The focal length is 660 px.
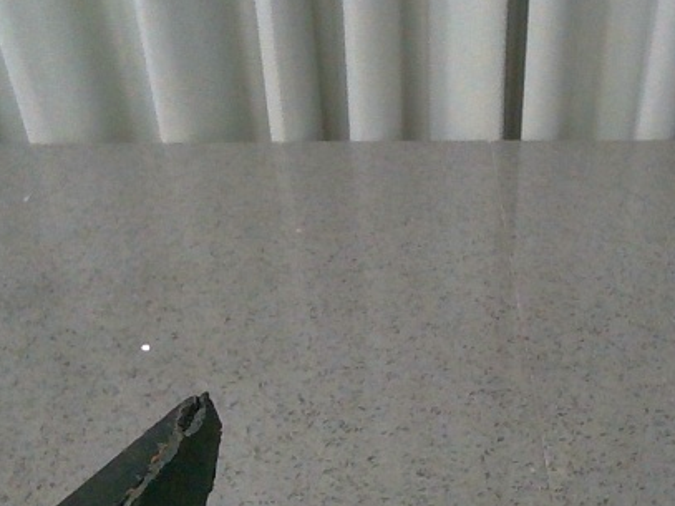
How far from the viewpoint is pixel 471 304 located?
40.7 centimetres

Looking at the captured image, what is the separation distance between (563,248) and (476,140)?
24.7 centimetres

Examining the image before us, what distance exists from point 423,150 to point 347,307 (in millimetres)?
280

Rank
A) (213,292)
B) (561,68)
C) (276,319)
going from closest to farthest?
1. (276,319)
2. (213,292)
3. (561,68)

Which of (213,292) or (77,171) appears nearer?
(213,292)

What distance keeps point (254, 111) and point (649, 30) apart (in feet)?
1.361

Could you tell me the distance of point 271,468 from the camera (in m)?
0.305

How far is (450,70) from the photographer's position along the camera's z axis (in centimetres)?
66.2

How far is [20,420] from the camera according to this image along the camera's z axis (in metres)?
0.349

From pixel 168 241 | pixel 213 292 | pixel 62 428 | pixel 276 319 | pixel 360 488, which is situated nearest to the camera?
pixel 360 488

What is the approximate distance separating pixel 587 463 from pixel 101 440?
0.756 feet

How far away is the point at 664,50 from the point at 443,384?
45.4cm

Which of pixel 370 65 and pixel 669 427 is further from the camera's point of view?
pixel 370 65

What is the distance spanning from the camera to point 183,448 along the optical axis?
89mm

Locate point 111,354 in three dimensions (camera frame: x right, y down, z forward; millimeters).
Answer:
(-128, 58, 392)

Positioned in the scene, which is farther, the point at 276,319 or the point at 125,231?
the point at 125,231

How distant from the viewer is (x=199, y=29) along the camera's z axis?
685 mm

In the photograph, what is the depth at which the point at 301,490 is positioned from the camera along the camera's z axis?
0.292 m

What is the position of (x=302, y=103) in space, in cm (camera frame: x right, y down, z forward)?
(-3.5, -15.6, 70.0)

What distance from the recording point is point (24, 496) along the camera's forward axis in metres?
0.304

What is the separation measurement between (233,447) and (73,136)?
54.1 cm

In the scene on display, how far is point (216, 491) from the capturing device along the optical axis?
11.62 inches

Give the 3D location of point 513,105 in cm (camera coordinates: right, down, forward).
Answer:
(18.2, -15.3, 66.9)
